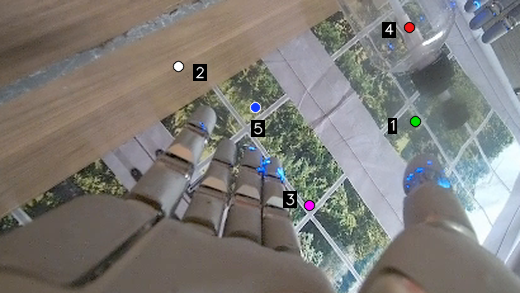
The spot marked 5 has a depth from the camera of 22.3 in.
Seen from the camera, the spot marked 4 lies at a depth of 8.2 in.
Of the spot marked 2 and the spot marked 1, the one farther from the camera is the spot marked 1.
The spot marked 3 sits 21.9 in from the camera.
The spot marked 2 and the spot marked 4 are 10.0 in apart.
